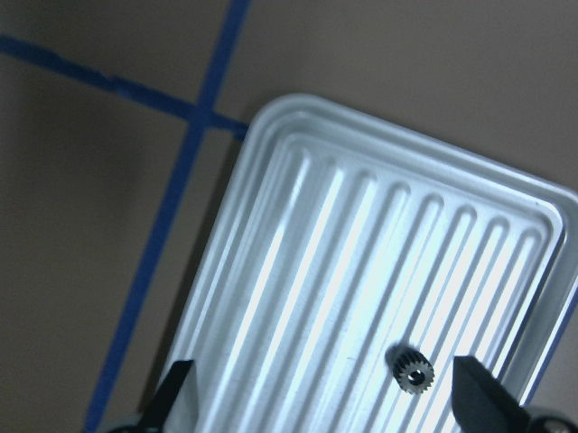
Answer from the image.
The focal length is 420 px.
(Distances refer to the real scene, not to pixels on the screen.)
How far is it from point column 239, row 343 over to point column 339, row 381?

6.3 centimeters

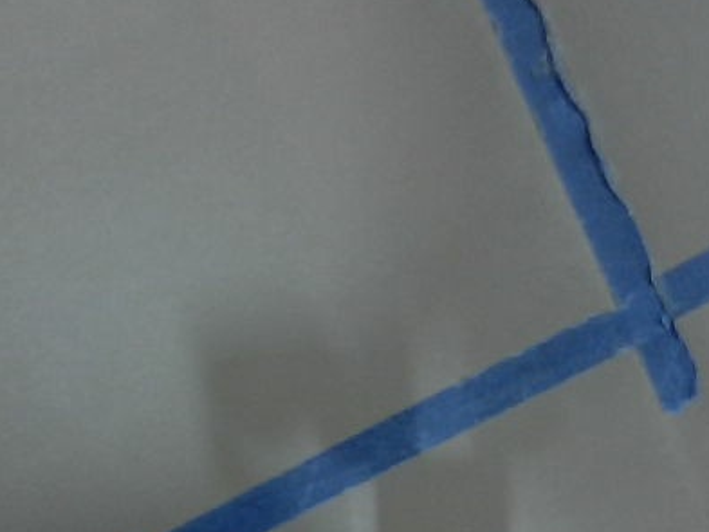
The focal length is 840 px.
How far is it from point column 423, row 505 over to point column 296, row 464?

2.8 centimeters

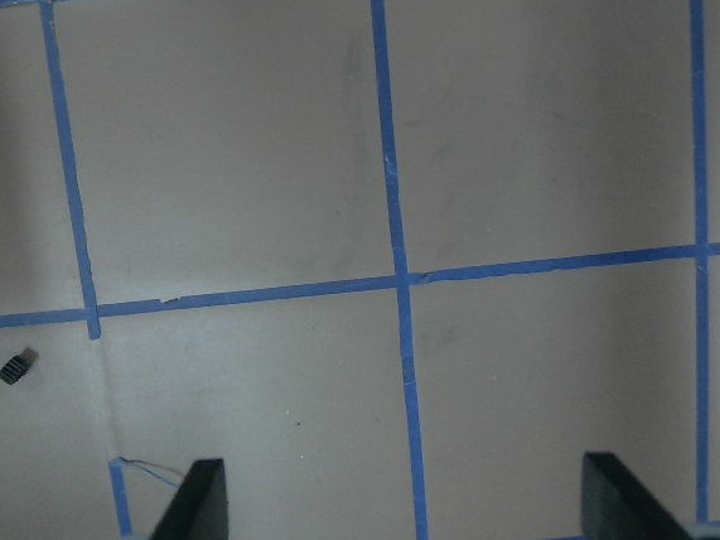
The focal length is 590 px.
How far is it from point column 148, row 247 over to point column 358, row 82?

20.7 centimeters

